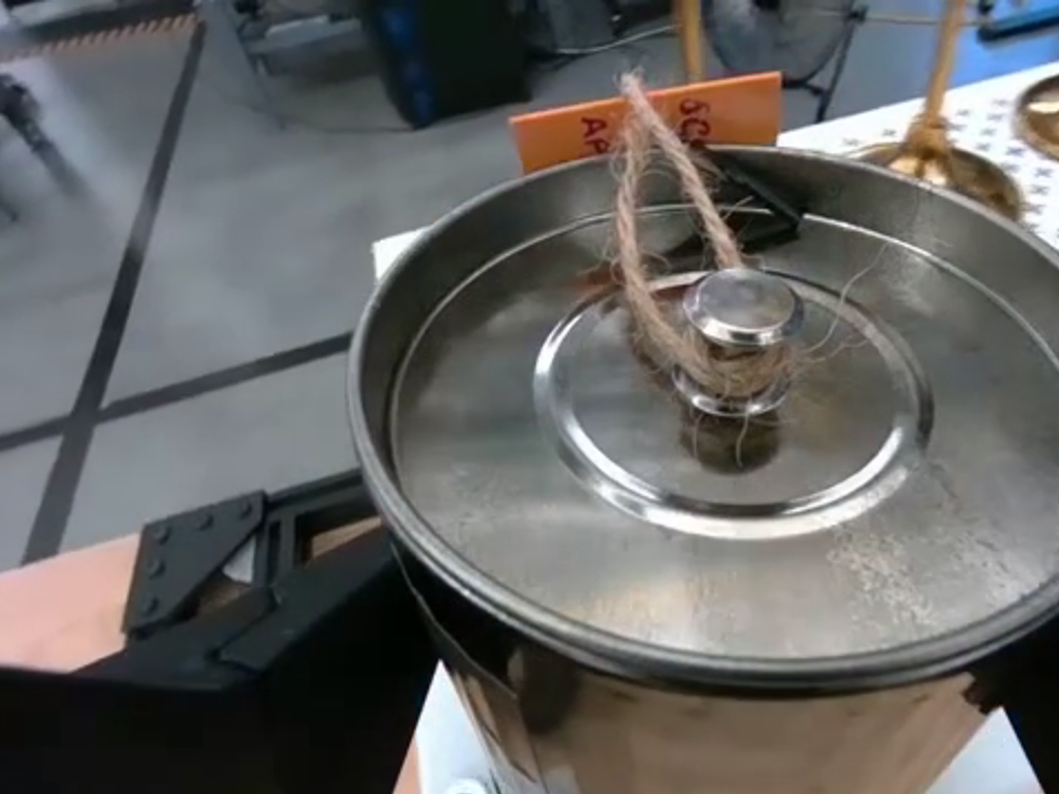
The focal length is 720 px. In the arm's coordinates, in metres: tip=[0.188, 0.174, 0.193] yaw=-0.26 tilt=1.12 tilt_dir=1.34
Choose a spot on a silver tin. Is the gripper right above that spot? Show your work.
Silver tin: pixel (746, 454)
Going straight down, the gripper lands at: (702, 533)
Offset right in the picture ≈ 0.005 m
Offset up in the picture ≈ -0.004 m
Picture right, in the arm's axes = (cos(yaw), sin(yaw)) = (cos(-0.26), sin(-0.26)) = (0.966, -0.257)
Picture up, in the arm's axes = (-sin(yaw), cos(yaw)) = (0.257, 0.966)
Move = offset right × picture right + offset up × picture up = 0.005 × (0.966, -0.257) + (-0.004) × (0.257, 0.966) = (0.004, -0.005) m
Target = tip + move = (0.188, 0.174) + (0.004, -0.005) = (0.192, 0.169) m
Distance to move = √(0.004² + (-0.005)²) = 0.006 m
Lined up (within 0.02 m)? 0.006 < 0.02, so yes
